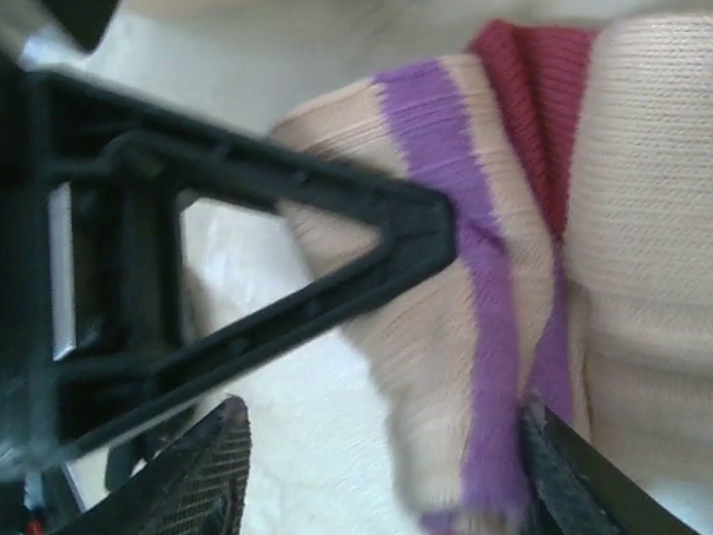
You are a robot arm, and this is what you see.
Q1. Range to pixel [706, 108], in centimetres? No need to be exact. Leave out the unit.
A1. 9

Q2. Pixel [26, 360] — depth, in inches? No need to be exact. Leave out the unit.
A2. 3

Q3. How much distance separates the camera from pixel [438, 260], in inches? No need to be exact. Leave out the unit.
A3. 4

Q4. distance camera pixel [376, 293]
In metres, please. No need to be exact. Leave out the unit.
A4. 0.11

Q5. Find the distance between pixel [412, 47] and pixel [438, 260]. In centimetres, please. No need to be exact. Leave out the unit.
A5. 8

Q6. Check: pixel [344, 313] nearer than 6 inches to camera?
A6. Yes

